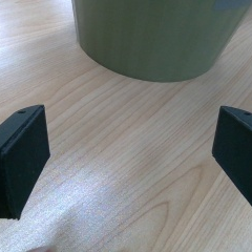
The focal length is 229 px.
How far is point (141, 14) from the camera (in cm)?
16.6
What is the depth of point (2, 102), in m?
0.182
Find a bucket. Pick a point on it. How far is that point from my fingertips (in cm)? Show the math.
Where the fingertips would meet: at (128, 116), depth ≈ 10.8 cm
Bucket: at (159, 36), depth ≈ 17.7 cm
Ahead = object depth - fingertip depth = 17.7 - 10.8 = 6.9 cm
Right of the fingertips ≈ 2.7 cm
Down from the fingertips ≈ -6.5 cm
Straight-line distance = √(ahead² + right² + down²) = √(6.9² + 2.7² + (-6.5)²) = 9.9 cm
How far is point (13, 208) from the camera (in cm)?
7.7
